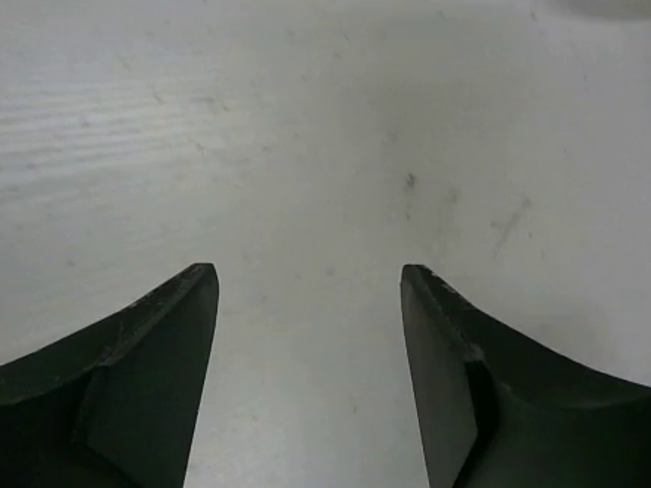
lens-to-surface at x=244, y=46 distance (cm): 24.8
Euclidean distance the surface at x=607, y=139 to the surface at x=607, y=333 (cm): 14.2
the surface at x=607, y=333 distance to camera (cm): 40.4
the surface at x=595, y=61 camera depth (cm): 42.2
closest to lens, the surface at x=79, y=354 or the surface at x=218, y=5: surface at x=79, y=354
